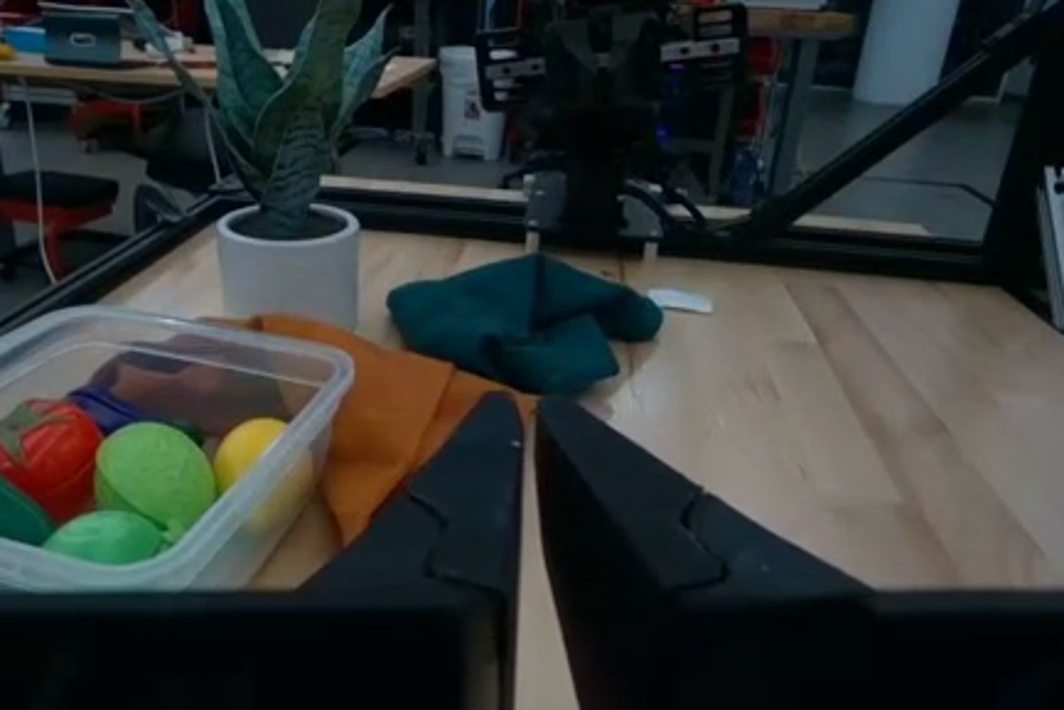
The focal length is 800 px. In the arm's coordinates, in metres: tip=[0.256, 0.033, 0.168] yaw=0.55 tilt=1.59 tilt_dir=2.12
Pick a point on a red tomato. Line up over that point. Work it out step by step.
Red tomato: at (38, 448)
Spot straight below the gripper: below the picture
Offset right in the picture ~ -0.181 m
Offset up in the picture ~ 0.201 m
Picture right, in the arm's axes = (cos(yaw), sin(yaw)) = (cos(0.55), sin(0.55)) = (0.853, 0.523)
Picture up, in the arm's axes = (-sin(yaw), cos(yaw)) = (-0.523, 0.853)
Move = offset right * picture right + offset up * picture up = -0.181 * (0.853, 0.523) + 0.201 * (-0.523, 0.853) = (-0.260, 0.077) m
New position = tip + move = (0.256, 0.033) + (-0.260, 0.077) = (-0.004, 0.110) m
Distance to move = sqrt((-0.260)**2 + 0.077**2) = 0.271 m
Lined up already (within 0.02 m)? 0.271 >= 0.02, so no
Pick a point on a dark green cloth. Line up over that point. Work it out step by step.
Dark green cloth: at (524, 318)
Spot straight below the gripper: below the picture
Offset right in the picture ~ 0.039 m
Offset up in the picture ~ 0.366 m
Picture right, in the arm's axes = (cos(yaw), sin(yaw)) = (cos(0.55), sin(0.55)) = (0.853, 0.523)
Picture up, in the arm's axes = (-sin(yaw), cos(yaw)) = (-0.523, 0.853)
Move = offset right * picture right + offset up * picture up = 0.039 * (0.853, 0.523) + 0.366 * (-0.523, 0.853) = (-0.158, 0.333) m
New position = tip + move = (0.256, 0.033) + (-0.158, 0.333) = (0.098, 0.366) m
Distance to move = sqrt((-0.158)**2 + 0.333**2) = 0.369 m
Lined up already (within 0.02 m)? 0.369 >= 0.02, so no
